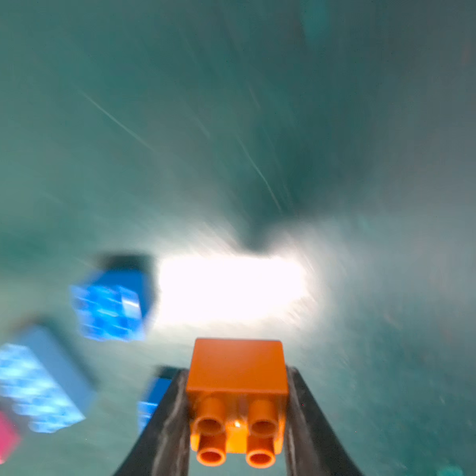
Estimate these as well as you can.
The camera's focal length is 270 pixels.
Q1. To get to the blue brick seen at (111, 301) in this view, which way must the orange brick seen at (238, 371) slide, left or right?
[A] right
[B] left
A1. B

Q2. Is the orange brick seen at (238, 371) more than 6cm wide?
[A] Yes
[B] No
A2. B

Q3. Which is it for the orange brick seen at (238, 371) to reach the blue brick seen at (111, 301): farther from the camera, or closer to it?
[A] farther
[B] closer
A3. A

